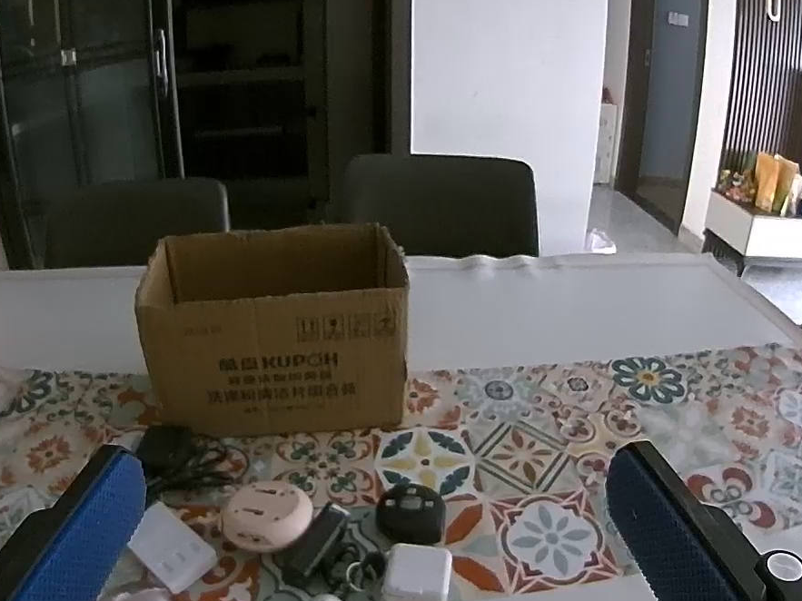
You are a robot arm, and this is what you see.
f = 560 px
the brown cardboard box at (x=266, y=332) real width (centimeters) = 22.6
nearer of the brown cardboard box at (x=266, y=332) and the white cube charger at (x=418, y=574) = white cube charger
